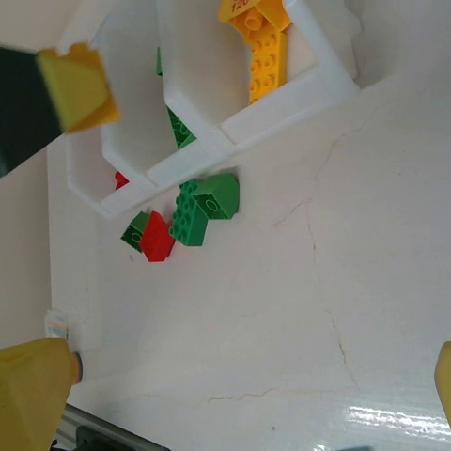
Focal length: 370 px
With the gripper as reference, the red lego located at 158,241 sits to the left.
Horizontally, the green brick located at 216,194 is offset from the gripper to the left.
The planar move that aligns the end effector with the yellow lego located at 268,47 is zero inches right and three inches up.
